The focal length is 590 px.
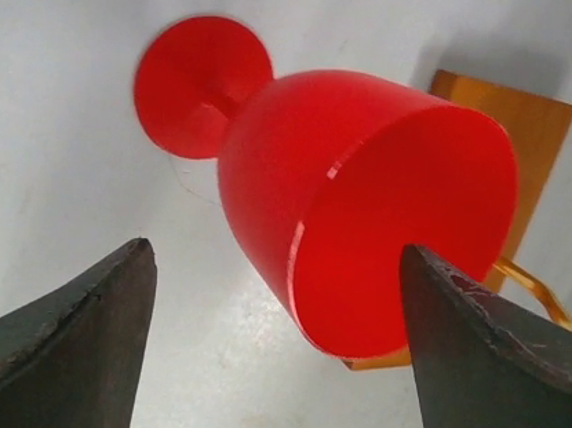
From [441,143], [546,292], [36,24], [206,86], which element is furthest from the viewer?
[546,292]

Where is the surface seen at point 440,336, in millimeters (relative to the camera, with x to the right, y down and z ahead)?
(29, 23, 112)

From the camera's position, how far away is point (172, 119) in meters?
0.300

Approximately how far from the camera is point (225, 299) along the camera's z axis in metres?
0.367

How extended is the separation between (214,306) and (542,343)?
29.5 cm

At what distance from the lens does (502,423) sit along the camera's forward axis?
8.2cm

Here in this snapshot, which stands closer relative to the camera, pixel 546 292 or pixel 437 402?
pixel 437 402

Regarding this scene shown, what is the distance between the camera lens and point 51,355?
0.085 meters

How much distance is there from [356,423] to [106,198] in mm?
289

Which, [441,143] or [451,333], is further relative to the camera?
[441,143]

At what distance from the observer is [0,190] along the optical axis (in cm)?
27.8

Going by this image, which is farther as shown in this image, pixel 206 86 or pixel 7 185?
pixel 206 86

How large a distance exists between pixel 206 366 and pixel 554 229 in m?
0.306

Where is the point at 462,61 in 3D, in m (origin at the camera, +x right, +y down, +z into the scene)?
(0.111, -0.097, 0.371)

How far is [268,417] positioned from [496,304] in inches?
14.08

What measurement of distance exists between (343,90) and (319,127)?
0.77 inches

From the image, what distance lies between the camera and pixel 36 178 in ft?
0.932

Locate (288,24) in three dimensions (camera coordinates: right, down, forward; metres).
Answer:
(0.001, -0.100, 0.308)

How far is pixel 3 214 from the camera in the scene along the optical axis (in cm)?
28.4

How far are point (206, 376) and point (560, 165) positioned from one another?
1.017 feet

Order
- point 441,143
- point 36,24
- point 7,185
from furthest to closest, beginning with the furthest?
1. point 7,185
2. point 36,24
3. point 441,143

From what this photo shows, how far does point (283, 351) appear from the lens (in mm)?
409

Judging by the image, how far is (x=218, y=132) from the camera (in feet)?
1.035
